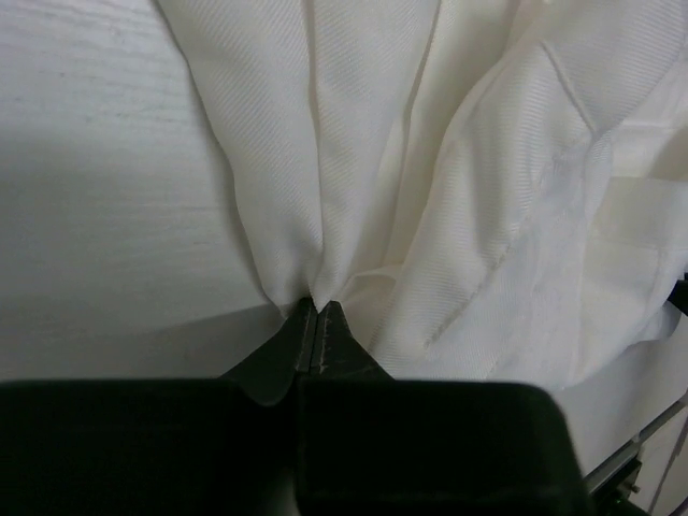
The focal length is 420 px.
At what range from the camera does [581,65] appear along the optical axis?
0.137 m

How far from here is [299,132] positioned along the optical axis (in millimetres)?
114

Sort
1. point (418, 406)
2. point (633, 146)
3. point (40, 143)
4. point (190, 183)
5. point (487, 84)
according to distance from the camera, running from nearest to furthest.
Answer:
1. point (418, 406)
2. point (40, 143)
3. point (190, 183)
4. point (487, 84)
5. point (633, 146)

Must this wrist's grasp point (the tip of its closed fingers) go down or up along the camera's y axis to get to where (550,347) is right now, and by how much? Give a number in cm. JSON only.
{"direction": "down", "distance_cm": 2.8}

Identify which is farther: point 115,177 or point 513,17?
point 513,17

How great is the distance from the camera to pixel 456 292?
0.149 m

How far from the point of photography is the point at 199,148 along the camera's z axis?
0.360 feet

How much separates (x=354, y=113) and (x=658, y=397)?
0.609 m

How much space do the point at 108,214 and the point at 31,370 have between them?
0.043m

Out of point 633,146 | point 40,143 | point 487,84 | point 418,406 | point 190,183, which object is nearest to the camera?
point 418,406

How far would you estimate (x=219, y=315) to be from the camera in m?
0.129

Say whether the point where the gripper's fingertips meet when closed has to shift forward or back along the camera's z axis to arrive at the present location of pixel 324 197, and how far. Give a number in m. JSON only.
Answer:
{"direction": "back", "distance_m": 0.024}

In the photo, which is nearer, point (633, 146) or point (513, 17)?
point (513, 17)

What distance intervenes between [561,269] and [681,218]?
0.081m

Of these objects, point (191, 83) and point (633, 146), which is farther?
point (633, 146)

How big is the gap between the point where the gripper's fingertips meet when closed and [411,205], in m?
0.050

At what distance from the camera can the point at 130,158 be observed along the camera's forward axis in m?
0.101

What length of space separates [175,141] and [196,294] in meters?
0.043

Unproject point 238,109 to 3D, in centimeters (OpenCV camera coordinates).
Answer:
(-2.4, -3.8, 10.5)

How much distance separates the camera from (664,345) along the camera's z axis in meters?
0.467

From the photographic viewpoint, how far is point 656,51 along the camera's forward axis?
139mm

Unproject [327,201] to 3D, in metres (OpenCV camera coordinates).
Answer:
(-0.003, -0.018, 0.126)

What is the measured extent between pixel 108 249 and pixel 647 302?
0.277 meters

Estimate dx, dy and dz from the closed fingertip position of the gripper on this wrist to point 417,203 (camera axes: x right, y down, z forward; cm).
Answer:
(3.6, -3.8, 0.7)

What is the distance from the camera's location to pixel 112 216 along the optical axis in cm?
10.3

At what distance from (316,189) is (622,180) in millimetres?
192

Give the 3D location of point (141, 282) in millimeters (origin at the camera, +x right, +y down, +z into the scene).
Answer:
(-52, 5, 112)
